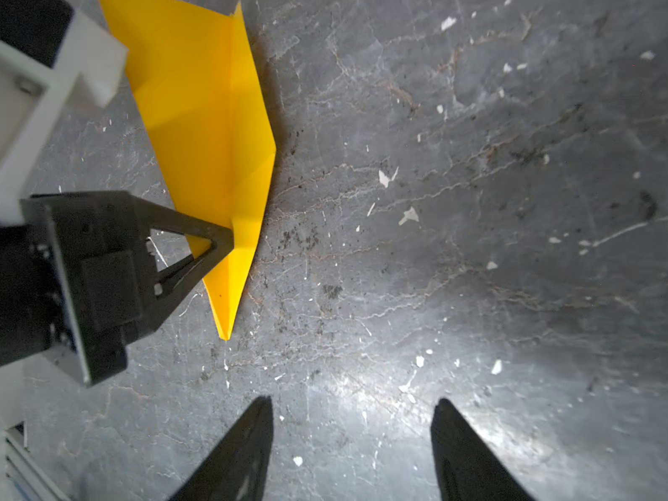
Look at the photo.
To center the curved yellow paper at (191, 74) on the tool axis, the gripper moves 9.4 centimetres to the left and 9.9 centimetres up.
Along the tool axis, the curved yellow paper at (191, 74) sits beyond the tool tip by 13.6 centimetres.
